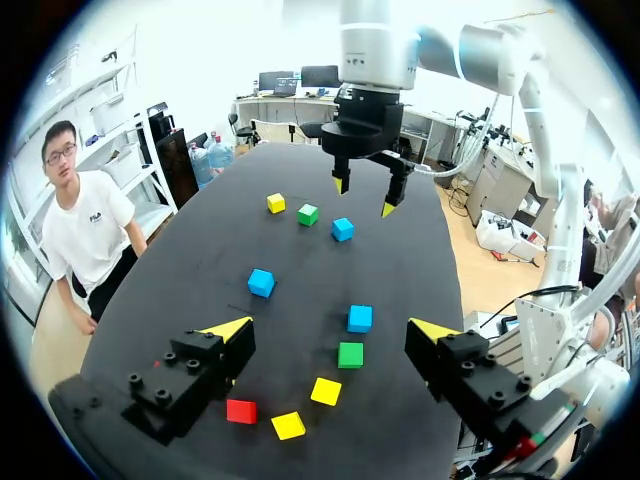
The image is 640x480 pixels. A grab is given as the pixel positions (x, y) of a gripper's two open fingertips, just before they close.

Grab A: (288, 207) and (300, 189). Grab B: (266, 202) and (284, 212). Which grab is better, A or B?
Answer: B

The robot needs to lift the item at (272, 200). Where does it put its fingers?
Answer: [[265, 210], [287, 203]]

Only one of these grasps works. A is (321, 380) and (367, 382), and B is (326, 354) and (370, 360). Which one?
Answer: B

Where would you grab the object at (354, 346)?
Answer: [[329, 357], [367, 358]]

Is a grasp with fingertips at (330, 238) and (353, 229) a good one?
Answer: Yes

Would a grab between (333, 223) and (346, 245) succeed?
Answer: Yes

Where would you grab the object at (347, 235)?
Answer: [[324, 238], [358, 228]]

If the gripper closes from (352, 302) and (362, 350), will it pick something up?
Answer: No

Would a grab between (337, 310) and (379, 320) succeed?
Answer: Yes

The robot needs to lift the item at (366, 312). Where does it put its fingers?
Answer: [[339, 319], [375, 323]]

